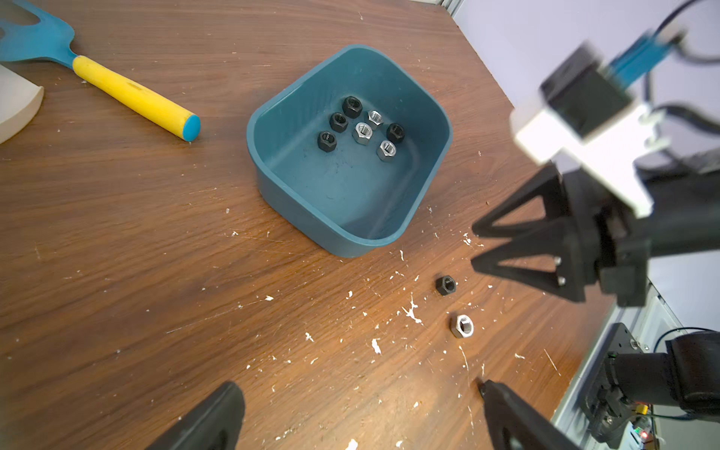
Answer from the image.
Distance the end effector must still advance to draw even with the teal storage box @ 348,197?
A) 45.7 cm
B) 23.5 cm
B)
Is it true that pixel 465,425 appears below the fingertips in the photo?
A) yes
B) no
A)
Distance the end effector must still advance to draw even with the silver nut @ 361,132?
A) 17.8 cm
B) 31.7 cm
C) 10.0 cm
B)
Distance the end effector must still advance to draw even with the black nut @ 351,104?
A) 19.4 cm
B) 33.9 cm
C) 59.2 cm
B)
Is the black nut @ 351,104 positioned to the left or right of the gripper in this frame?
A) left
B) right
A)
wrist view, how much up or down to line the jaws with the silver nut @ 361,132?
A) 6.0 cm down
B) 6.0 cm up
B)
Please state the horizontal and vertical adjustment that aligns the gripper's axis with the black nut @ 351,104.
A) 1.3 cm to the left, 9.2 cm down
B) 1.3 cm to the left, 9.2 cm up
B)
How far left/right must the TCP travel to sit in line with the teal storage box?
1.4 cm to the left
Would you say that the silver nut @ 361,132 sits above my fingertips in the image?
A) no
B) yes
B)
